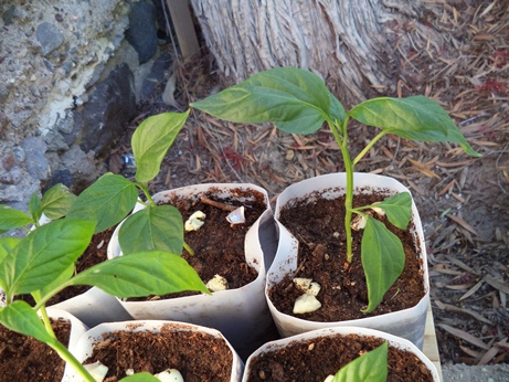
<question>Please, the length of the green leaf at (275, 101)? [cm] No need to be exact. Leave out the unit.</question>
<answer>9</answer>
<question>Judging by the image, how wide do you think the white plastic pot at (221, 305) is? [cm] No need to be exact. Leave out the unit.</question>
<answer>11</answer>
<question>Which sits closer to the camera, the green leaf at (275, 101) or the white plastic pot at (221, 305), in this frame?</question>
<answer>green leaf</answer>
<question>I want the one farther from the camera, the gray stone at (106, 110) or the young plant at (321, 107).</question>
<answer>gray stone</answer>
